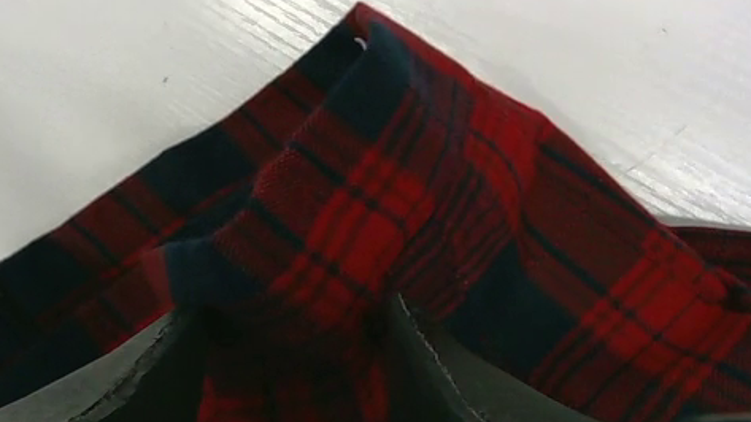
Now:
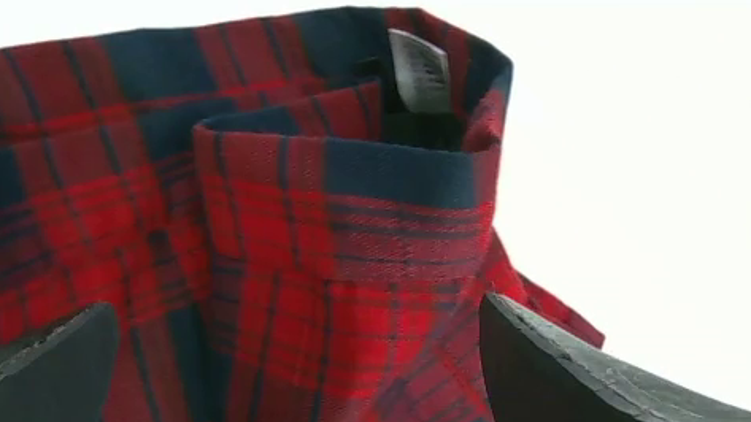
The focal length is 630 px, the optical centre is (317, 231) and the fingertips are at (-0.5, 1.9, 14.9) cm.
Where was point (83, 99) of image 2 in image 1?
[144, 229]
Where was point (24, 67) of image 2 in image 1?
[89, 226]
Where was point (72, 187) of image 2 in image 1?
[137, 322]
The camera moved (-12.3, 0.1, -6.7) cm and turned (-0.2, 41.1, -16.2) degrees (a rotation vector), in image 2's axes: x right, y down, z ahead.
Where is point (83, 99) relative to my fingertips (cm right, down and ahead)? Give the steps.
In image 1: (144, 229)
Lens distortion: small
Corrected for the turn = (144, 229) rotated by (0.2, -41.1, 16.2) degrees = (-604, 43)
Parallax in x = -604 - 83 = -687 px
Pixels from centre = -604 - 317 = -921 px
Depth = (focal length · move right - pixels from centre · move ahead) / parallax = (630 · (-12.3) - (-921) · (-6.7)) / (-687) = (-7749 - 6170.7) / (-687) = -13919.7 / (-687) = 20.3 cm
Right of the camera = (x - centre x) · depth / focal length = (83 - 317) · 20.3 / 630 = -7.5 cm
Down from the camera = (y - centre y) · depth / focal length = (99 - 231) · 20.3 / 630 = -4.3 cm
Offset = (right, down, depth) - fingertips = (-7.5, -4.3, 20.3) - (-0.5, 1.9, 14.9) = (-7.0, -6.2, 5.4) cm
Between the fingers? no
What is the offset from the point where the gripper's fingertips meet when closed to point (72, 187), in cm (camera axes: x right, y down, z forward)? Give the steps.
In image 1: (137, 322)
Lens distortion: small
Corrected for the turn = (137, 322) rotated by (0.2, -41.1, 16.2) degrees = (-691, 193)
Parallax in x = -691 - 72 = -763 px
Pixels from centre = -691 - 317 = -1008 px
Depth = (focal length · move right - pixels from centre · move ahead) / parallax = (630 · (-12.3) - (-1008) · (-6.7)) / (-763) = (-7749 - 6753.6) / (-763) = -14502.6 / (-763) = 19.0 cm
Right of the camera = (x - centre x) · depth / focal length = (72 - 317) · 19.0 / 630 = -7.4 cm
Down from the camera = (y - centre y) · depth / focal length = (187 - 231) · 19.0 / 630 = -1.3 cm
Offset = (right, down, depth) - fingertips = (-7.4, -1.3, 19.0) - (-0.5, 1.9, 14.9) = (-6.9, -3.2, 4.1) cm
Between the fingers? no
